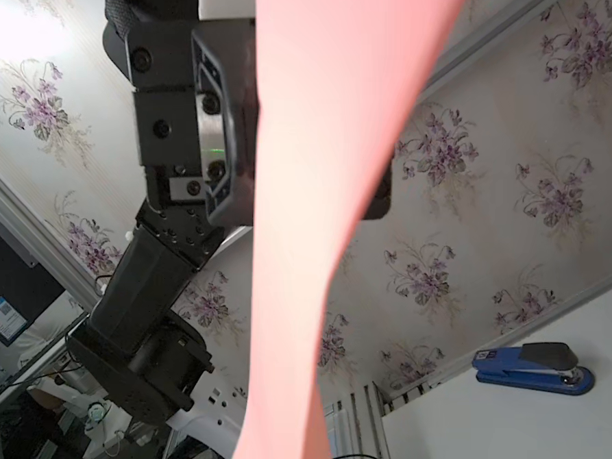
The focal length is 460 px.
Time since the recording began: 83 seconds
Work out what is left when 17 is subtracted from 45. 28
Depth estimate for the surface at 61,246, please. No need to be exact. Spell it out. seventy-four centimetres
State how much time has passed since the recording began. 83 seconds have passed since the recording began.
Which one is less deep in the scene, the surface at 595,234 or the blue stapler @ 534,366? the blue stapler @ 534,366
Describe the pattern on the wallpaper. The wallpaper has clusters of purple flowers on a pale background.
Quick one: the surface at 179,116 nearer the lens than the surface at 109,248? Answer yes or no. yes
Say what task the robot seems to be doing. Handling a pink strip or cloth
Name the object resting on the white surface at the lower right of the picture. A blue stapler
